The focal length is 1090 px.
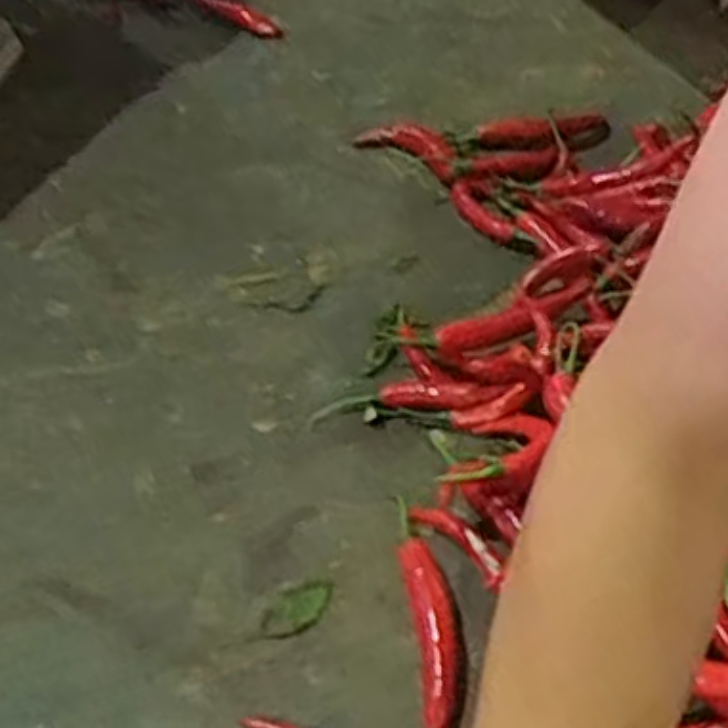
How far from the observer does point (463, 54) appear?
42.63 inches

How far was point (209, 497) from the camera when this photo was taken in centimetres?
69.3

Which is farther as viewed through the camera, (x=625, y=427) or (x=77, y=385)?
(x=77, y=385)

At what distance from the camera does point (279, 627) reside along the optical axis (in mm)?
619

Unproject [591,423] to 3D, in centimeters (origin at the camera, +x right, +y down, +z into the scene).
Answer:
(7.2, 1.9, 34.1)

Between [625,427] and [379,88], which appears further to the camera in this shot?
[379,88]

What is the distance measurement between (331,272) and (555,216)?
0.177 m

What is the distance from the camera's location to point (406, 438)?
71.0 cm

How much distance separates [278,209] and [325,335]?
0.164 metres

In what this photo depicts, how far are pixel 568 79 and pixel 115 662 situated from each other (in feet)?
2.273

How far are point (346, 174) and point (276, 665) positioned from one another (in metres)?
0.459

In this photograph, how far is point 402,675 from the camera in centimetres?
59.6

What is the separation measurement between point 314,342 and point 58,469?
18.9 centimetres

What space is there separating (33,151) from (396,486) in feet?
1.700

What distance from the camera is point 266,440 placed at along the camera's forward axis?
0.720 meters

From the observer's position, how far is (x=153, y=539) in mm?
673

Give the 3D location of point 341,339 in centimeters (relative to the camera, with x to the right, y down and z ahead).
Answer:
(-1.6, -1.8, 78.0)

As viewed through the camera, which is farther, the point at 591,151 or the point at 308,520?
the point at 591,151

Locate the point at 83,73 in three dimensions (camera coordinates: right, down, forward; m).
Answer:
(-0.254, -0.265, 1.020)

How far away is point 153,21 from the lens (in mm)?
1082

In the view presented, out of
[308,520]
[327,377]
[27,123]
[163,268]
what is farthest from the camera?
[27,123]

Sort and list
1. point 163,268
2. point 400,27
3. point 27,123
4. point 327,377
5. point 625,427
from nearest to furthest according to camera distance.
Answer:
1. point 625,427
2. point 327,377
3. point 163,268
4. point 27,123
5. point 400,27

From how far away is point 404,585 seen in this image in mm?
616
